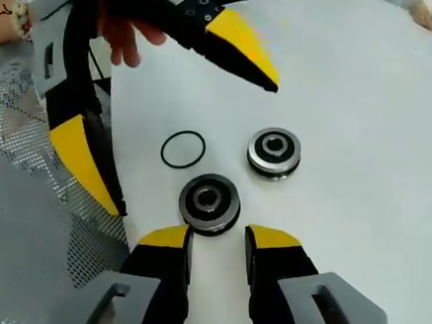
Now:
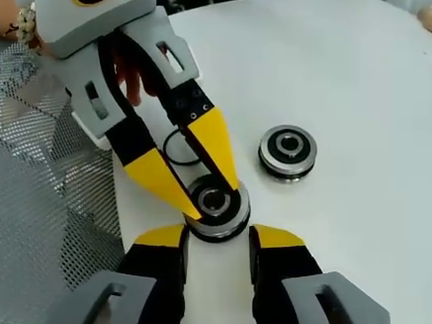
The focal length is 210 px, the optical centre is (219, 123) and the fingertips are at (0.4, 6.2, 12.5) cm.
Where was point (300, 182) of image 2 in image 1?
[286, 180]
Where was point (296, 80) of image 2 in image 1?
[283, 83]
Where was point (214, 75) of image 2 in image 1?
[204, 81]
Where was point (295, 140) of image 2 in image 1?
[279, 141]
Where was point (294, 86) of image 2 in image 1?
[281, 89]
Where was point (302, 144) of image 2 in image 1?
[287, 144]
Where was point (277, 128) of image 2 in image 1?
[263, 131]
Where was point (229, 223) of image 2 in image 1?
[221, 218]
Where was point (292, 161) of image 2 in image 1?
[277, 160]
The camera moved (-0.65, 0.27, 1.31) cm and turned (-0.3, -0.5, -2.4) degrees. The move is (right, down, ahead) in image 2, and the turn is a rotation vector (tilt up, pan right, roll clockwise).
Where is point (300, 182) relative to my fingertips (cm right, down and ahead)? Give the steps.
Match in image 1: (286, 180)
Lens distortion: small
With the camera's turn undone = (286, 180) rotated by (0.3, 0.5, 2.4) degrees = (285, 182)
Disparity in x = 285 - 300 = -15 px
Pixels from centre = 285 - 219 = 66 px
Depth = (focal length * move right - pixels from centre * move ahead) / disparity = (210 * (-0.65) - 66 * 1.31) / (-15) = (-136.5 - 86.46) / (-15) = -222.96 / (-15) = 14.9 cm
Right of the camera: about 6.2 cm
Down from the camera: about 4.6 cm
From the fingertips = (right, down, depth) - fingertips = (6.2, 4.6, 14.9) - (0.4, 6.2, 12.5) = (5.8, -1.6, 2.4) cm
Is that point where the fingertips would close? no
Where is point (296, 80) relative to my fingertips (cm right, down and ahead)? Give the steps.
Match in image 1: (283, 83)
Lens distortion: small
With the camera's turn undone = (283, 83) rotated by (0.3, 0.5, 2.4) degrees = (287, 85)
Disparity in x = 287 - 296 = -9 px, too small to triangulate
Depth: about 22.9 cm
Right of the camera: about 8.9 cm
Down from the camera: about -4.9 cm
From the fingertips = (right, down, depth) - fingertips = (8.9, -4.9, 22.9) - (0.4, 6.2, 12.5) = (8.5, -11.1, 10.4) cm
Is that point where the fingertips would close? no
